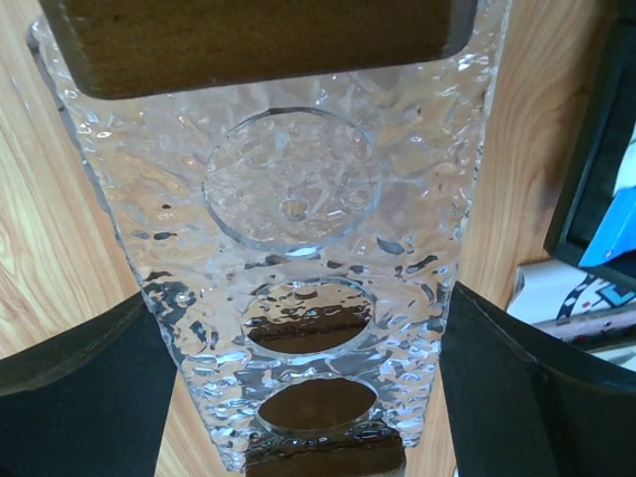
[INFO] pixel column 352, row 441 camera distance: 16.8 cm.
[INFO] 3D dist pixel column 352, row 441 to pixel column 494, row 55: 13.6 cm.
[INFO] pixel column 455, row 411 vs pixel column 494, row 55 farther: Pixel column 455, row 411.
[INFO] pixel column 603, row 303 depth value: 33.5 cm.
[INFO] proximity winner pixel column 430, row 135 vs pixel column 387, row 276: Pixel column 430, row 135.
